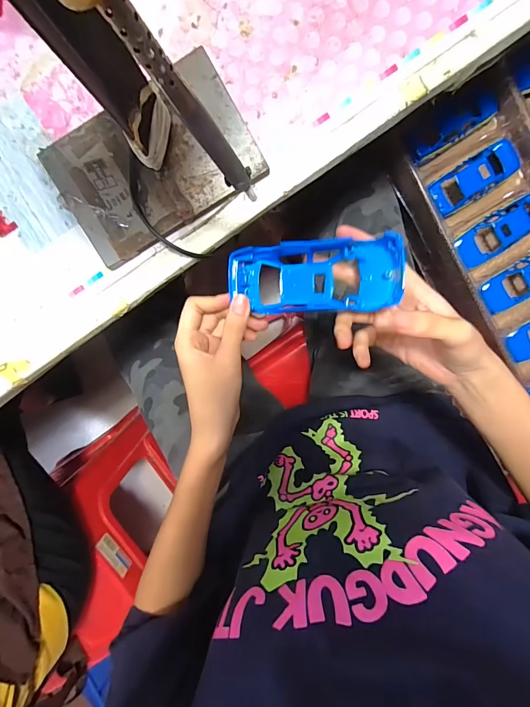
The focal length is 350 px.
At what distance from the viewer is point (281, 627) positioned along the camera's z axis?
20.6cm

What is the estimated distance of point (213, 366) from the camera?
0.882 ft

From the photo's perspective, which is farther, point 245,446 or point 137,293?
point 245,446

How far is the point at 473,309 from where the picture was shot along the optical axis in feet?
1.57

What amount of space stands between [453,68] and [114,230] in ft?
0.93

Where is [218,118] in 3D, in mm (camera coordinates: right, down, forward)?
(-35, -176, 263)

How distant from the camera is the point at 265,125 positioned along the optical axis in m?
0.27

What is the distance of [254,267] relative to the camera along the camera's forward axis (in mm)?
297

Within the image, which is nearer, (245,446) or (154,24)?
(154,24)

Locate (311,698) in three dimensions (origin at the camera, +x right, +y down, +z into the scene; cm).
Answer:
(2.3, 17.0, 17.3)

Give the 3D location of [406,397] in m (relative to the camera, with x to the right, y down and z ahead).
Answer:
(0.177, 0.055, 0.441)

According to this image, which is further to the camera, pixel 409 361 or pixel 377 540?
pixel 409 361

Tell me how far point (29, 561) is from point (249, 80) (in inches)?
24.26

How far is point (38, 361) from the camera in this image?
304mm

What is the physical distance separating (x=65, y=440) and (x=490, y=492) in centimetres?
108.0

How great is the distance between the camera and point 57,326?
0.976 feet

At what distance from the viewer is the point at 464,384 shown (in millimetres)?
273

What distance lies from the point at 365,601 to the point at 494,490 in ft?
0.72

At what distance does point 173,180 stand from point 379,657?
0.33 meters

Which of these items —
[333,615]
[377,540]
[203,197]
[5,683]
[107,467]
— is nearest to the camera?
[333,615]

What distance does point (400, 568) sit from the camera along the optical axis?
0.22m

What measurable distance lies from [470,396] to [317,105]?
0.26 meters

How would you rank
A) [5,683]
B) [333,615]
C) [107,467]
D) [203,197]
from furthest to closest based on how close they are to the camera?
[107,467]
[5,683]
[203,197]
[333,615]
